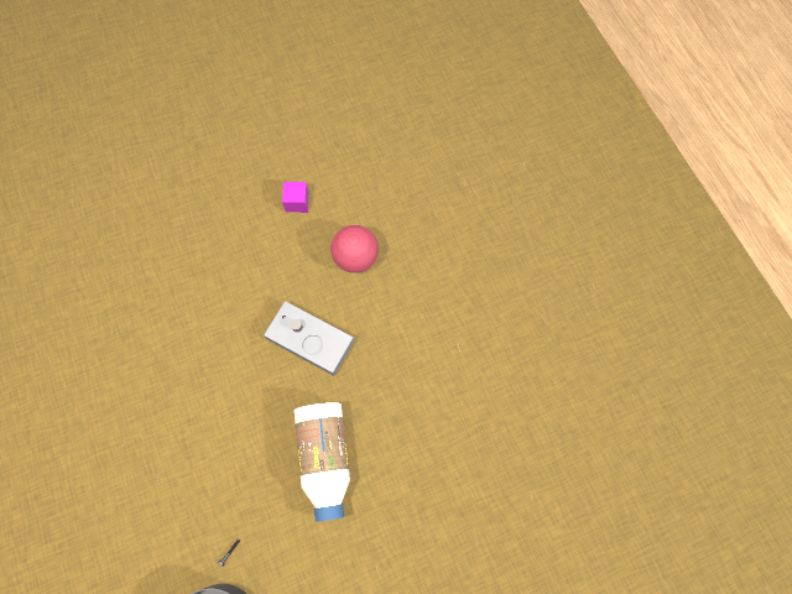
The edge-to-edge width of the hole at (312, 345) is 0.023 meters.
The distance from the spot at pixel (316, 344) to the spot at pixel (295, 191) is 0.192 meters.
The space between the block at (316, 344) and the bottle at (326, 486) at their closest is 0.036 meters.
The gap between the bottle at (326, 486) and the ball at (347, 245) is 0.153 meters.
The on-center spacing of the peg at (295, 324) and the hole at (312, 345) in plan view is 0.028 meters.
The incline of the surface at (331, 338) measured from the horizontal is 0 deg.
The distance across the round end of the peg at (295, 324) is 0.012 meters.
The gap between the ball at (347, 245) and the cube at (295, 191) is 0.058 meters.
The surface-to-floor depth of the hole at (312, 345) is 0.003 meters.
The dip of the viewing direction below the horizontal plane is 72 deg.
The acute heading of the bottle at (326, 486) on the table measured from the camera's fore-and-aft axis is 10 deg.
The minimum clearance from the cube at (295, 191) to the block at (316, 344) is 0.122 meters.
